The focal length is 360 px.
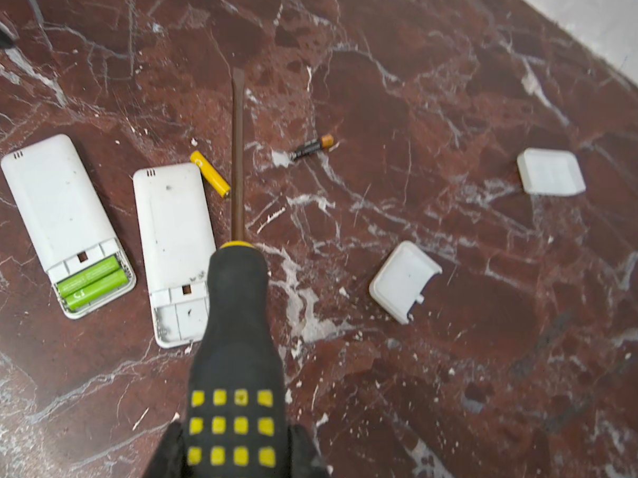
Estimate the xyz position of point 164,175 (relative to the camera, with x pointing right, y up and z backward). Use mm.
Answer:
(-120, 47, -259)

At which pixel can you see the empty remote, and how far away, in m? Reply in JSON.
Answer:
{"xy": [174, 230], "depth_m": 0.248}

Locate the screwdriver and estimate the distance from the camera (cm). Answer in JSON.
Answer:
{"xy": [235, 312], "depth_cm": 8.3}

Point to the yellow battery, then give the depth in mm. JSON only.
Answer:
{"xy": [209, 172], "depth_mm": 281}

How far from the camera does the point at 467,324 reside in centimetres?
32.8

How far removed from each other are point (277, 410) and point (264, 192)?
243 millimetres

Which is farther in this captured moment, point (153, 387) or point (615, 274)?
point (615, 274)

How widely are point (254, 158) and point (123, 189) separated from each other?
114 millimetres

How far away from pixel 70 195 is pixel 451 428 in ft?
1.068

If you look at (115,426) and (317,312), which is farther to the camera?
(317,312)

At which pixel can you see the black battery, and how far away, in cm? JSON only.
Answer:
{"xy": [312, 147], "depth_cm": 32.1}

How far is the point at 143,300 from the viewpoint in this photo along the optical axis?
0.796ft

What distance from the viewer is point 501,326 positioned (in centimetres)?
33.8

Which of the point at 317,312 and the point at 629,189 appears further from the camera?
the point at 629,189

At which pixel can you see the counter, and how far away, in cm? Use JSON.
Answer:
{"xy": [506, 411], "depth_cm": 31.6}

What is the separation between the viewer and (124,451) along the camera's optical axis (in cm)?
21.1

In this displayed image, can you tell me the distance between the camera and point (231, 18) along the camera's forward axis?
349 millimetres

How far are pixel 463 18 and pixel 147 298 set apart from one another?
0.444 meters

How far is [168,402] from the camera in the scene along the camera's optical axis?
0.752ft

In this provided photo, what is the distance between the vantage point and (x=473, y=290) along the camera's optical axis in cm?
34.0

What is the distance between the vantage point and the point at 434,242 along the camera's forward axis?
34.3cm

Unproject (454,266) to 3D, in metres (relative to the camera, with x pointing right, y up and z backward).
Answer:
(0.109, -0.022, -0.342)

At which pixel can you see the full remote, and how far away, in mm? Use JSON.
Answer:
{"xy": [62, 208], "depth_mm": 223}
